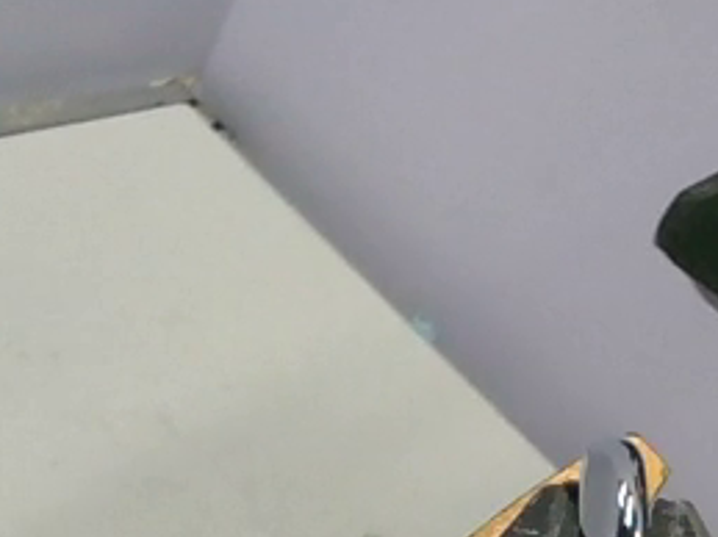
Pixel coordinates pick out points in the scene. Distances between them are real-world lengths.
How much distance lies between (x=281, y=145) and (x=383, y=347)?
22.5 centimetres

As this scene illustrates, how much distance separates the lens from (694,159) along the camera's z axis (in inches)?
32.59

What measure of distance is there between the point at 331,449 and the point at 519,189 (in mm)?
250

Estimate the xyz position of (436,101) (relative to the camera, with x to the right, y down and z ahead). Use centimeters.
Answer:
(6.3, -12.8, 94.9)

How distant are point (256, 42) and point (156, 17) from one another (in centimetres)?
8.4

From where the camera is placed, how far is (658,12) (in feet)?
2.68

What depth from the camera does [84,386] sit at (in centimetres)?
78.3

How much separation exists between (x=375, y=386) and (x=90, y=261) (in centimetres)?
20.6

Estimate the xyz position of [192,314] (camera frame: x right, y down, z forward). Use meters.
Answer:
(-0.106, 0.033, 0.865)

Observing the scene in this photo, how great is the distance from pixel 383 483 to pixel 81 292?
22.8cm

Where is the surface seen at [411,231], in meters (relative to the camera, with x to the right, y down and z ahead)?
(0.046, -0.029, 0.994)

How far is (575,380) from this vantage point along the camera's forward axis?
0.93 meters

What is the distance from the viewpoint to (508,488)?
34.00 inches

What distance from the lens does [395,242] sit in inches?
39.66

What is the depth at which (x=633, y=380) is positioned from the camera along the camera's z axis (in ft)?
2.95

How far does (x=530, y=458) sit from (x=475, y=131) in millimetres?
252

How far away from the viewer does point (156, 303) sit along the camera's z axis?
0.86 meters

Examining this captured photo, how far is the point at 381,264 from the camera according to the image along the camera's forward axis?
102.1 centimetres
